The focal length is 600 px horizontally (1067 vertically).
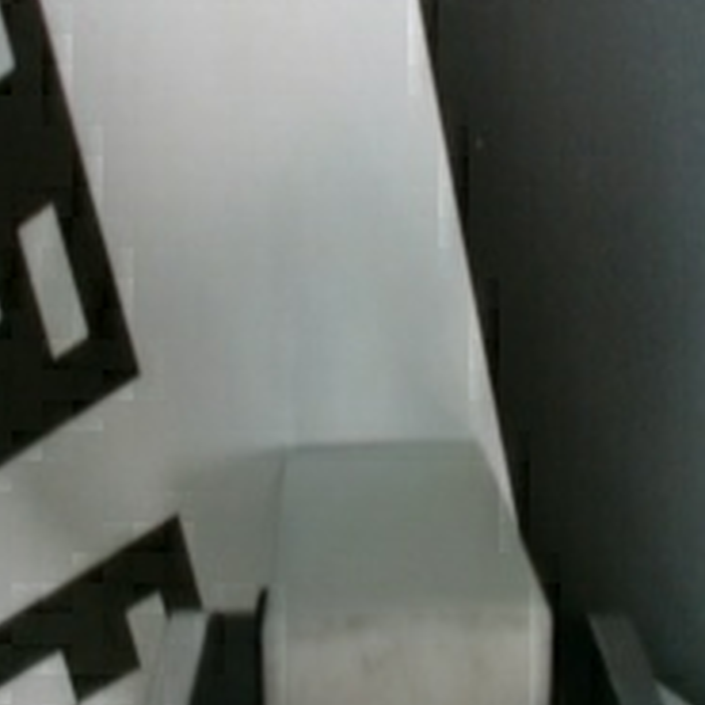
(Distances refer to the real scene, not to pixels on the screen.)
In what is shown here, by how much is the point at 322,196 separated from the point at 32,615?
62 millimetres

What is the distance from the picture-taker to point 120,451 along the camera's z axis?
0.316ft

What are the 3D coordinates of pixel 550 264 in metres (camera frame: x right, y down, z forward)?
(0.030, -0.007, 0.090)

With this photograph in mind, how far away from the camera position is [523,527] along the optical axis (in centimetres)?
9.7

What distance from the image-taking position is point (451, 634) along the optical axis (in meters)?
0.06

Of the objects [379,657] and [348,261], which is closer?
[379,657]

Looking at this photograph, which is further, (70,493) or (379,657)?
(70,493)

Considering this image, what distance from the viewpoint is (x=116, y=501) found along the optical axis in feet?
0.32

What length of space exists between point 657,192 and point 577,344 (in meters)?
0.02

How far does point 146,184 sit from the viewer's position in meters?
0.09

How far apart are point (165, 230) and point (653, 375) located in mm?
75

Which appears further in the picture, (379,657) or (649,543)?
(649,543)

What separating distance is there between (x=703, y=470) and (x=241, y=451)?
0.07m

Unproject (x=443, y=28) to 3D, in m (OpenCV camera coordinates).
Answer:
(0.013, -0.026, 0.086)

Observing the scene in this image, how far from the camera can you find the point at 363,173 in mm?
89

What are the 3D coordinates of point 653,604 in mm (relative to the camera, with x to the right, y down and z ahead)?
(49, 23, 98)

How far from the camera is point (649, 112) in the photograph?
3.42 inches

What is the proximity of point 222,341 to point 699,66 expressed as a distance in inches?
2.89

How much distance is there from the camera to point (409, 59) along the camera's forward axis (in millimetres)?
86

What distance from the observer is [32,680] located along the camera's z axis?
10.2 centimetres

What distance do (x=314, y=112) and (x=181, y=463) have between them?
0.124ft
